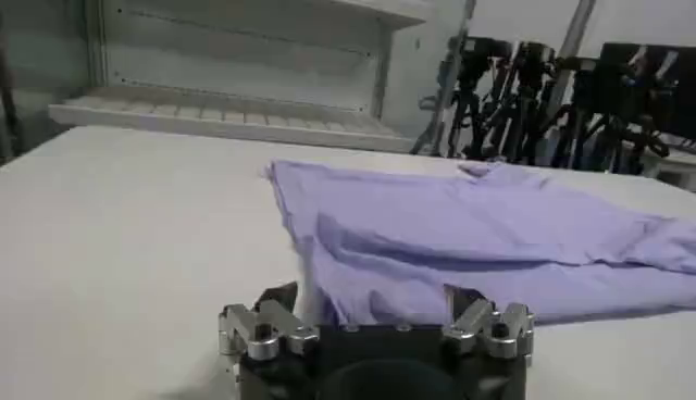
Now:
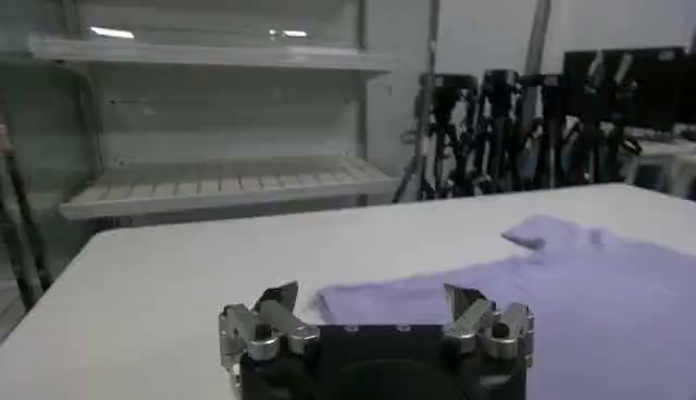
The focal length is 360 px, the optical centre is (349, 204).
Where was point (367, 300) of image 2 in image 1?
[366, 230]
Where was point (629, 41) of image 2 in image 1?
[673, 40]
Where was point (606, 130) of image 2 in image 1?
[633, 131]
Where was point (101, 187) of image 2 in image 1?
[97, 98]
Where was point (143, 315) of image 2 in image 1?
[108, 203]
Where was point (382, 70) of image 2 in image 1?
[415, 18]
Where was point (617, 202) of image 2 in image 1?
[643, 192]
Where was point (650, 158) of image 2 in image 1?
[674, 164]
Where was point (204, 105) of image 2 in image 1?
[218, 32]
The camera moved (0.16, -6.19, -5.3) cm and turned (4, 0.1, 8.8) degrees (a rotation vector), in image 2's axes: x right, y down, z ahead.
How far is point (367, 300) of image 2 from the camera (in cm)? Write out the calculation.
Match in image 1: (366, 230)
Lens distortion: small
With the camera's turn undone = (366, 230) rotated by (-4, -0.1, -8.8) degrees = (371, 252)
Shift in y = 252 - 300 = -48 px
Pixels from centre = 252 - 204 = 48 px
Depth = (focal length · move down - pixels from centre · move ahead) / shift = (360 · (-6.19) - 48 · (-5.3)) / (-48) = (-2228.4 - (-254.4)) / (-48) = -1974 / (-48) = 41.1 cm
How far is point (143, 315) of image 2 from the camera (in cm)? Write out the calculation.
Match in image 1: (108, 203)
Lens distortion: small
With the camera's turn undone = (108, 203) rotated by (-4, -0.1, -8.8) degrees = (110, 265)
Shift in y = 265 - 315 = -50 px
Pixels from centre = 265 - 204 = 61 px
Depth = (focal length · move down - pixels from centre · move ahead) / shift = (360 · (-6.19) - 61 · (-5.3)) / (-50) = (-2228.4 - (-323.3)) / (-50) = -1905.1 / (-50) = 38.1 cm
